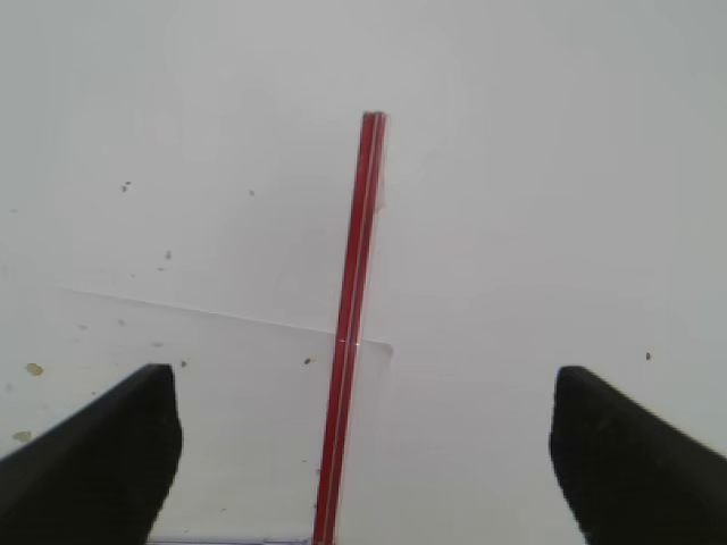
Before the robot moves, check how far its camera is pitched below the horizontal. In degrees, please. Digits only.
76
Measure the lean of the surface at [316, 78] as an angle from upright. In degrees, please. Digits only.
90
